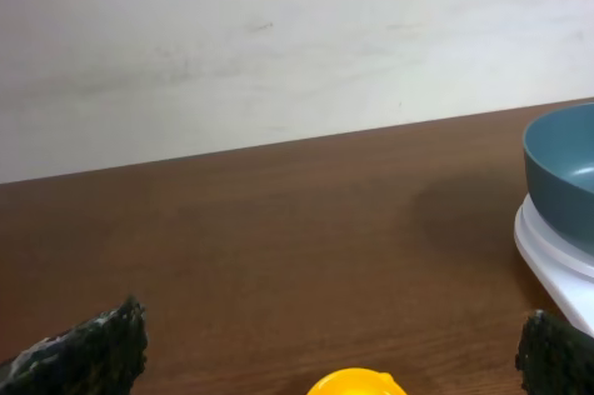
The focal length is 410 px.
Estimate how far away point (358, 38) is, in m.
0.560
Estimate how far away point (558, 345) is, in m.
0.084
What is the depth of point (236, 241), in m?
0.418
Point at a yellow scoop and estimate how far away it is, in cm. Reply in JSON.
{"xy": [357, 390], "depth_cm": 23.0}
